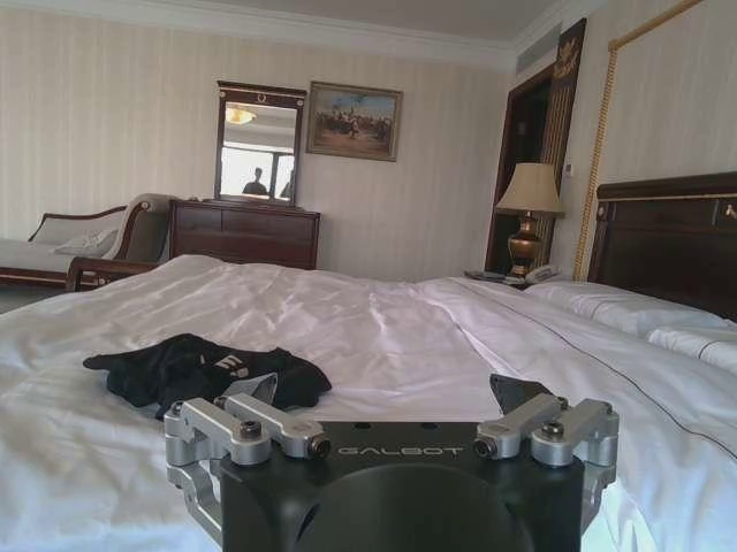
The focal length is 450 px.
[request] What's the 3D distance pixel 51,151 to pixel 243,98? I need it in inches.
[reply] 66 in or so.
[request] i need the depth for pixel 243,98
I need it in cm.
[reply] Close to 377 cm.
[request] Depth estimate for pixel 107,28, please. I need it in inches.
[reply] The depth is 143 in.
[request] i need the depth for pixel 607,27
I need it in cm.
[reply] Depth: 257 cm.
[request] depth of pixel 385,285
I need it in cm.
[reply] It's roughly 199 cm from the lens.
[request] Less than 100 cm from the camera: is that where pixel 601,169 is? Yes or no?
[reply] No.
